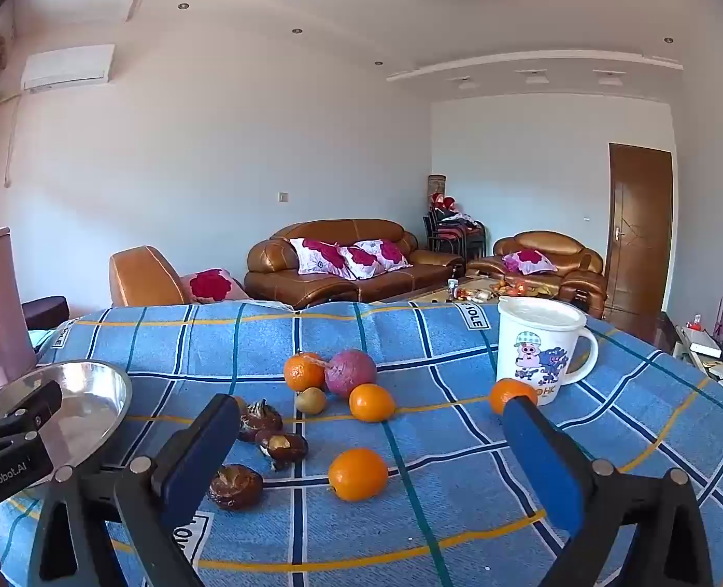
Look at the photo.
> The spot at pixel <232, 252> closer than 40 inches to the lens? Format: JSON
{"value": false}
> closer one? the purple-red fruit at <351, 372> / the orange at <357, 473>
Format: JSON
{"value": "orange"}
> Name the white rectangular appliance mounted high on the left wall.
An air conditioner
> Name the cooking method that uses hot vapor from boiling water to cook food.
Steaming
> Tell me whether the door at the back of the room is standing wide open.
No, it's closed.
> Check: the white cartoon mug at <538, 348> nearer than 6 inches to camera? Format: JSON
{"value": false}
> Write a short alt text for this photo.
A robot's two dark gripper fingers reach over a blue plaid cloth with fruit, a mug and a metal bowl in a living room.
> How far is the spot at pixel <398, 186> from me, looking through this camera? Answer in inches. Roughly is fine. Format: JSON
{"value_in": 156}
